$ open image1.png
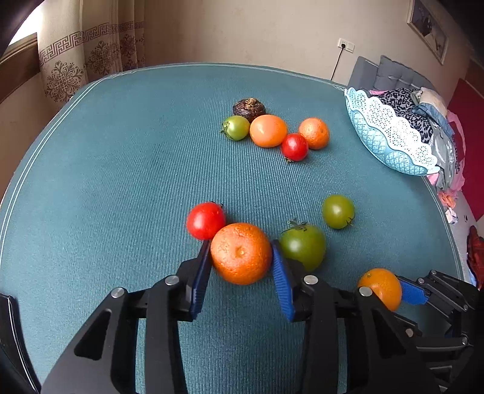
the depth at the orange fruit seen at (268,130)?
The range from the camera to the orange fruit seen at (268,130) is 18.1 centimeters.
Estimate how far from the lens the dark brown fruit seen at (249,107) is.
From the lens, the dark brown fruit seen at (249,107) is about 21.0 centimeters away.
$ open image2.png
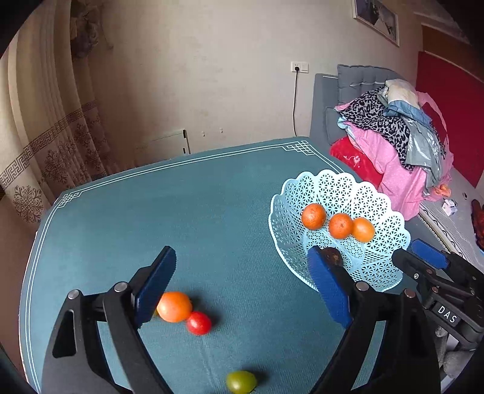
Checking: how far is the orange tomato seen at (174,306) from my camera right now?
Looking through the camera, the orange tomato seen at (174,306) is about 16.9 centimeters away.
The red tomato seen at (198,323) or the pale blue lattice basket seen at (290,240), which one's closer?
Weighing the pale blue lattice basket seen at (290,240) against the red tomato seen at (198,323) for camera distance, the nearer is the red tomato.
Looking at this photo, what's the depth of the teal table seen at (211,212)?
The teal table seen at (211,212) lies at roughly 31.1 centimeters from the camera.
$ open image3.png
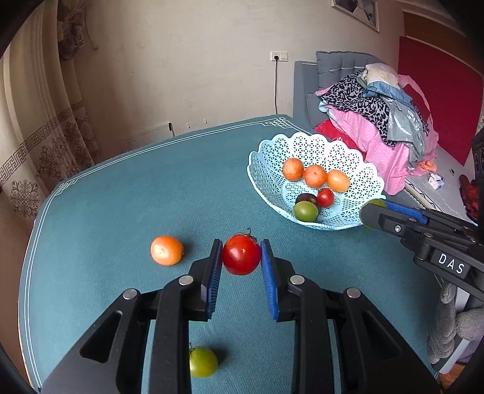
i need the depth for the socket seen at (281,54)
The socket seen at (281,54) sits 119.5 centimeters from the camera.
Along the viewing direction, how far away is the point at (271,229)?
Measured from the camera, the point at (271,229) is 25.3 centimeters away.
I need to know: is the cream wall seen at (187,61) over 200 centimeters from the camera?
Nope
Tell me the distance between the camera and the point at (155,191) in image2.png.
The camera sees the point at (155,191) in image2.png at a depth of 35.2 centimeters.
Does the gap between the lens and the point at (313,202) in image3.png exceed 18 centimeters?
Yep
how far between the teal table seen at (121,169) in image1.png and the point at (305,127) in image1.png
The real-world distance between the teal table seen at (121,169) in image1.png and the point at (305,127) in image1.png is approximately 20.3 centimeters.
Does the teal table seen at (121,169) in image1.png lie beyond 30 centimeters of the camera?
Nope
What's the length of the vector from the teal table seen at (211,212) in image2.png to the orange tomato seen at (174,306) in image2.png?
distance from the teal table seen at (211,212) in image2.png to the orange tomato seen at (174,306) in image2.png is roughly 17.1 centimeters
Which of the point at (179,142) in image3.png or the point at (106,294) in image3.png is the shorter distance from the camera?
Weighing the point at (179,142) in image3.png against the point at (106,294) in image3.png for camera distance, the nearer is the point at (106,294) in image3.png.
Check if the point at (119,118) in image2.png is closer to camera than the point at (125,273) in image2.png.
Nope
